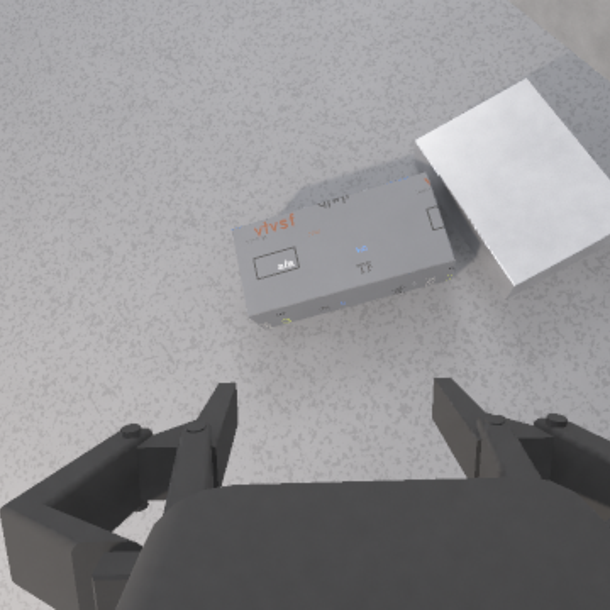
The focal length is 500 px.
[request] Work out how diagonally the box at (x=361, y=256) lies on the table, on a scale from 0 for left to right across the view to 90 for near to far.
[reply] 12°
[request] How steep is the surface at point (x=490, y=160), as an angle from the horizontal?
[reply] 0°
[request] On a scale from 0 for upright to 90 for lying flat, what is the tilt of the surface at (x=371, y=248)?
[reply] 90°
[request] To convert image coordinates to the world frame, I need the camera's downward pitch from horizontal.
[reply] 71°
